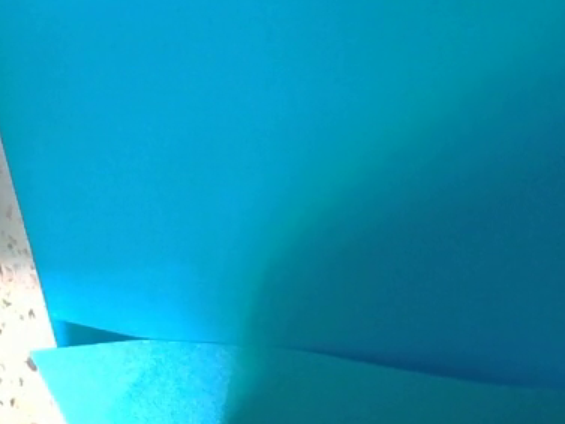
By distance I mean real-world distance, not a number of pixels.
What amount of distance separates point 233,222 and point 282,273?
1.0 centimetres

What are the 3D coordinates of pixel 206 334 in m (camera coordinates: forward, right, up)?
(0.088, -0.012, -0.019)

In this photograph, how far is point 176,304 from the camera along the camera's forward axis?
0.09 meters

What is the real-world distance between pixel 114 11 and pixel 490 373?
0.228ft

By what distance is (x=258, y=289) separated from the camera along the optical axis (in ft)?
0.27

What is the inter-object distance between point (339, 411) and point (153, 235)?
0.04 m

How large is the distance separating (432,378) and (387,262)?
0.01 metres

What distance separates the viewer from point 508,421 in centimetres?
6.5

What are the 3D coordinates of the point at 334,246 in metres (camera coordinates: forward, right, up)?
(0.074, 0.006, -0.004)

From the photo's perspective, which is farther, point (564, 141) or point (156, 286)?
point (156, 286)

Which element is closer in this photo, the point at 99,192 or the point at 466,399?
the point at 466,399

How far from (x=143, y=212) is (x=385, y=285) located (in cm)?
4.0

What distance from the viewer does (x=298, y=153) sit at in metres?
0.07

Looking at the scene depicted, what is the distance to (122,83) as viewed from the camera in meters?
0.09

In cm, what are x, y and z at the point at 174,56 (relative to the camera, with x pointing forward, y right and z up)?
(8.2, -1.5, 2.1)

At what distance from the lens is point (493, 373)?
0.215 feet

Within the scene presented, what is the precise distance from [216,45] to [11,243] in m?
0.06

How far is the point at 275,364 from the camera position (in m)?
0.08

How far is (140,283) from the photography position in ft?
0.31

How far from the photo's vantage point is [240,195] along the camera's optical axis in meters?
0.08

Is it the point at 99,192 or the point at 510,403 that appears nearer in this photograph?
the point at 510,403
